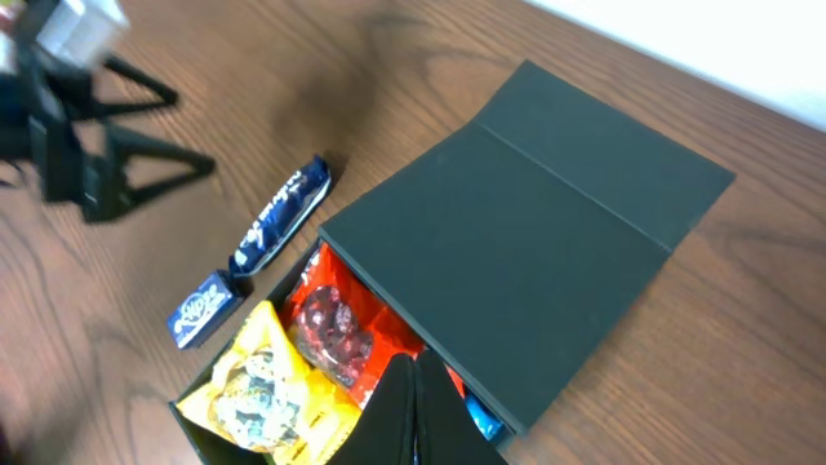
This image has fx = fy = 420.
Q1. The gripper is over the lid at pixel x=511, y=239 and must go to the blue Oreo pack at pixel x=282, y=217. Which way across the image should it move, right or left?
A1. left

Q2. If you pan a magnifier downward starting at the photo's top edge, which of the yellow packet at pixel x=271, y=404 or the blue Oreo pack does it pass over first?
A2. the blue Oreo pack

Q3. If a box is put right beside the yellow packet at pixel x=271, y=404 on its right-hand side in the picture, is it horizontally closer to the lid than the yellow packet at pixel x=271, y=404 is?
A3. yes

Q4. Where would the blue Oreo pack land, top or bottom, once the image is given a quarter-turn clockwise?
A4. top

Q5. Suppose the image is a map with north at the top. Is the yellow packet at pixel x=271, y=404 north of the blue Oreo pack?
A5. no

